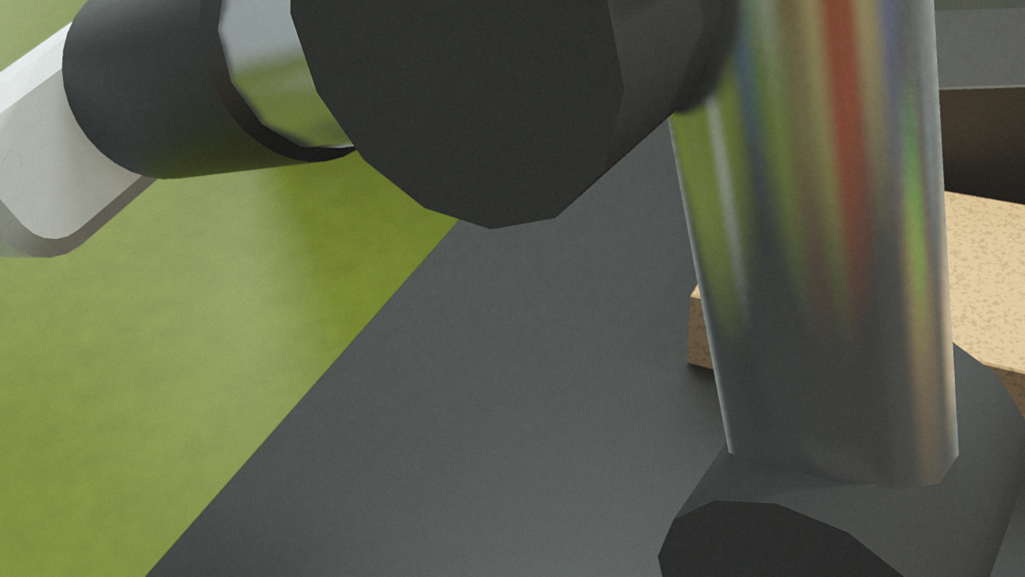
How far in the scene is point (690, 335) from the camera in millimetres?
443

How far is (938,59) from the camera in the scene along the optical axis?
50.0 cm

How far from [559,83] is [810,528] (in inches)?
3.98

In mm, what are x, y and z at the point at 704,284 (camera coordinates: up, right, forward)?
(1, 37, 201)

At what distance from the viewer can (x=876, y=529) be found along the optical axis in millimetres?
193

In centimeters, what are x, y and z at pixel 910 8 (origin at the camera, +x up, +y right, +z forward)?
(4.4, 6.2, 16.3)

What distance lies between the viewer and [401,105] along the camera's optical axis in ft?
0.544

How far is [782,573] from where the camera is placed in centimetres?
20.6

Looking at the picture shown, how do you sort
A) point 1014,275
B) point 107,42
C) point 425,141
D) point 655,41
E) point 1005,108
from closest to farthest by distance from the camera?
1. point 655,41
2. point 425,141
3. point 107,42
4. point 1014,275
5. point 1005,108

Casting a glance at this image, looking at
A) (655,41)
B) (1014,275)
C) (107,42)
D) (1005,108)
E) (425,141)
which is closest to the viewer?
(655,41)

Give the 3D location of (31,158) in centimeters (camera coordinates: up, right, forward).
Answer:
(3.2, -11.7, 25.3)

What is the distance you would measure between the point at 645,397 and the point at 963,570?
0.237 metres

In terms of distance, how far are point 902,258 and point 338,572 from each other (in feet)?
0.827

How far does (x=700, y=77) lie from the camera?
0.554 ft

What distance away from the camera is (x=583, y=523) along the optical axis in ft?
1.253

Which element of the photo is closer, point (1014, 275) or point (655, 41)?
point (655, 41)

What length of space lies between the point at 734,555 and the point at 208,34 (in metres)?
0.149

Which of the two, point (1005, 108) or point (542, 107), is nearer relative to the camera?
point (542, 107)

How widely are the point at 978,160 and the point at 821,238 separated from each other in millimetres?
365

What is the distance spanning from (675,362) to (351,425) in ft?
0.463

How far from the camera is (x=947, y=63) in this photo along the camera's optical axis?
0.496 m

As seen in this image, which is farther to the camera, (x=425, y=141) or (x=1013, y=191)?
(x=1013, y=191)

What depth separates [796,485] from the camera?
20.0 cm
